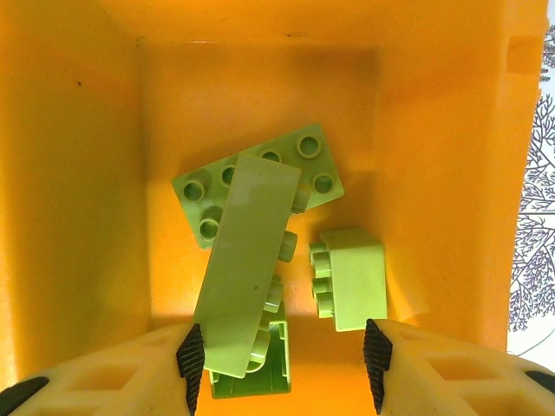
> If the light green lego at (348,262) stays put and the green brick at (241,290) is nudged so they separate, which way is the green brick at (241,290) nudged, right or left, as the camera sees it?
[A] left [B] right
A
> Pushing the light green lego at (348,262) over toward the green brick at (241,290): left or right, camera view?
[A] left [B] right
A
